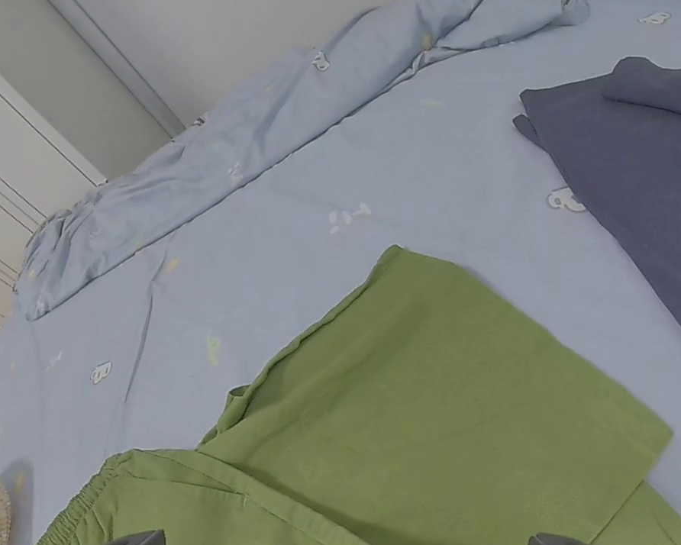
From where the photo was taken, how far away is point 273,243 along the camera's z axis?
468 millimetres

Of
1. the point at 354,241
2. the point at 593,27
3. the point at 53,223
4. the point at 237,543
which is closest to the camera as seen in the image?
the point at 237,543

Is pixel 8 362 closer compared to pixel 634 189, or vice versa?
pixel 634 189

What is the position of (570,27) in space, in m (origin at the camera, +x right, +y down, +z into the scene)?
(0.338, -0.381, 0.511)

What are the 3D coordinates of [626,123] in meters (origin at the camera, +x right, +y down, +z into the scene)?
(0.264, -0.150, 0.320)

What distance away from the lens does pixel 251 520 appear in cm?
22.7

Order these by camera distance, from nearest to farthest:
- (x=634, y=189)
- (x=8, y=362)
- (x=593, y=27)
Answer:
(x=634, y=189)
(x=593, y=27)
(x=8, y=362)

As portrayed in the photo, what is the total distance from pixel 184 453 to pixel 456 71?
23.55 inches

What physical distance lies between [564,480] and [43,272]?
112.2cm

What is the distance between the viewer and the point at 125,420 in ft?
1.292

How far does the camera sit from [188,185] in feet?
2.229

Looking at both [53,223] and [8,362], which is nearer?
[8,362]

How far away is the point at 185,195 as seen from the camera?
26.60 inches

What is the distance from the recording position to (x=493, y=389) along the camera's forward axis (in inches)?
9.11

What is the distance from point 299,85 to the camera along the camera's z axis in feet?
2.093

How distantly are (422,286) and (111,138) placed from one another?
4.558 ft

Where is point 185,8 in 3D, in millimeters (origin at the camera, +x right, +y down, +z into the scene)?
(-550, -977, 1286)

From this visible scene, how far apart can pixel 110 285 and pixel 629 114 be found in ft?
2.609

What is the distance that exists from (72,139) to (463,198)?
4.154ft

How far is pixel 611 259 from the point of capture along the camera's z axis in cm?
25.4

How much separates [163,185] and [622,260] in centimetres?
71.7

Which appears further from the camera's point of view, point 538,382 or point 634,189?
point 634,189

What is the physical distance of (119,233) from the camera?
28.98 inches
